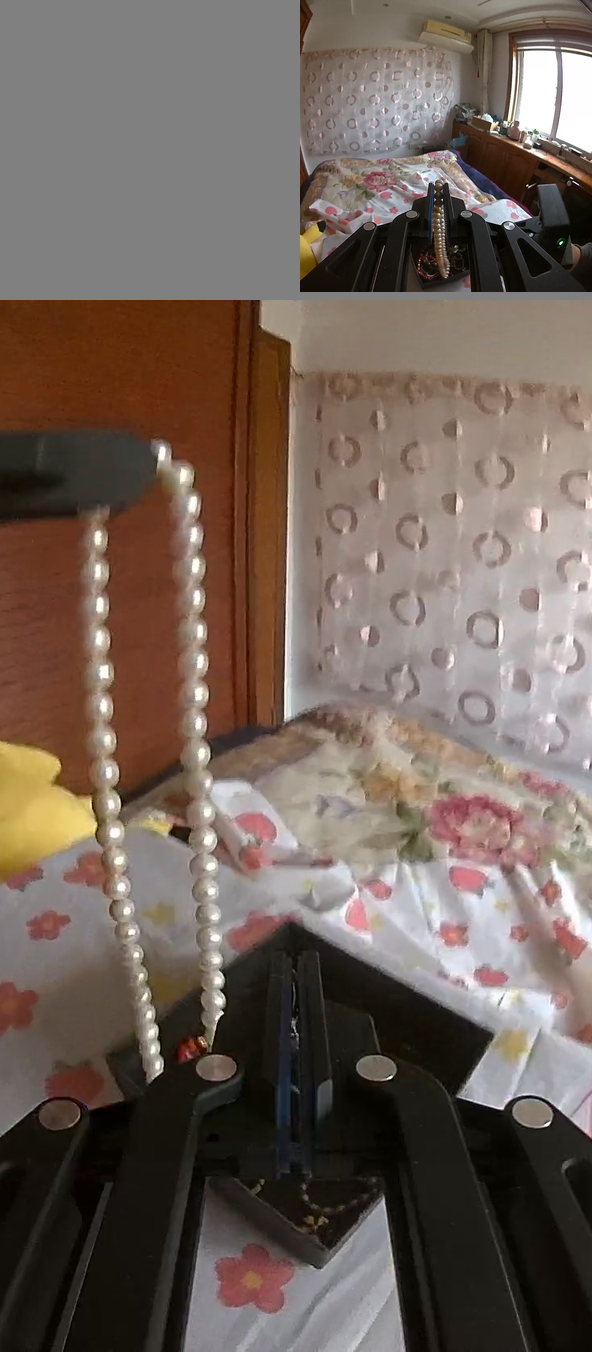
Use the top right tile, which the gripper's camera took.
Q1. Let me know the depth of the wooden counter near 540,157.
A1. around 111.4 cm

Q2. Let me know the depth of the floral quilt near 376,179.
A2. around 92.4 cm

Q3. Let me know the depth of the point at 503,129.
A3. around 181.9 cm

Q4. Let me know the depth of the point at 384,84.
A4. around 156.7 cm

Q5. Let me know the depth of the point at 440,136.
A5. around 226.3 cm

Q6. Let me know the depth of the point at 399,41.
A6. around 142.9 cm

